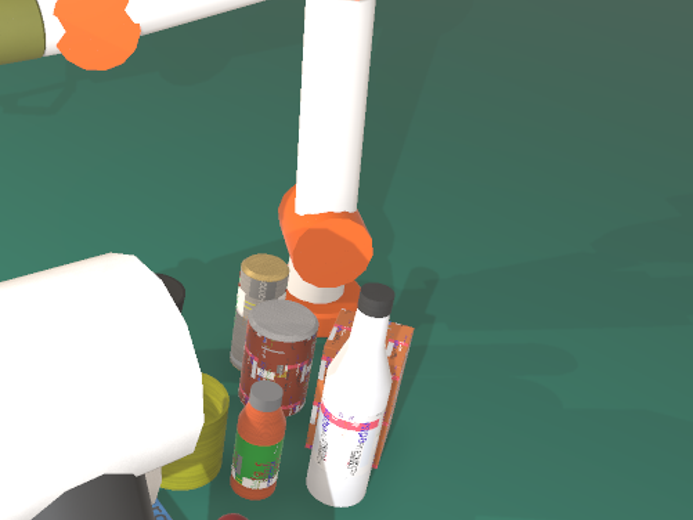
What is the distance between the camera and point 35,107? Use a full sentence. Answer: The distance between the lens and point 35,107 is 62.8 inches.
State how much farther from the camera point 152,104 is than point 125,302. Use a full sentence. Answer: The distance from the camera to point 152,104 exceeds that to point 125,302 by 51.2 inches.
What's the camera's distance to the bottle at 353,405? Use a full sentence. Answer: The range from the camera to the bottle at 353,405 is 33.4 inches.
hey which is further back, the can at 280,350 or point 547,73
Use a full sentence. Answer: Comparing point 547,73 and the can at 280,350, the more distant object is point 547,73.
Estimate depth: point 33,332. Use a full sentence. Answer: Along the camera's viewing axis, point 33,332 is 14.0 inches out.
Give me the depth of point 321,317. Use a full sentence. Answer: Relative to the camera, point 321,317 sits at a depth of 44.5 inches.
